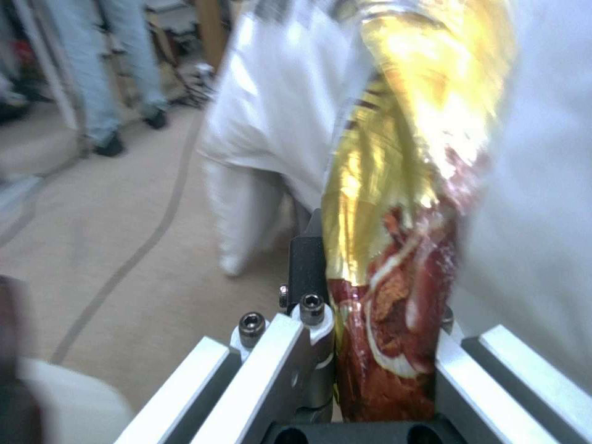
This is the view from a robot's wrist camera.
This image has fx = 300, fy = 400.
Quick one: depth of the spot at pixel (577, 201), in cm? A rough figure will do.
~16 centimeters
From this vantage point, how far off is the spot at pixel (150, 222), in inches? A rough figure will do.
~45 inches
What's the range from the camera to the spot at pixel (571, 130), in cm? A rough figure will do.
~16 centimeters
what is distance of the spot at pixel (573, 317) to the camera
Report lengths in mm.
~161 millimeters
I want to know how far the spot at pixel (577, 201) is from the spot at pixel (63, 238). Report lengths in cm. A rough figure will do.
~144 centimeters
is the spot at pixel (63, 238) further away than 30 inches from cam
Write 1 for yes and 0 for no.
1
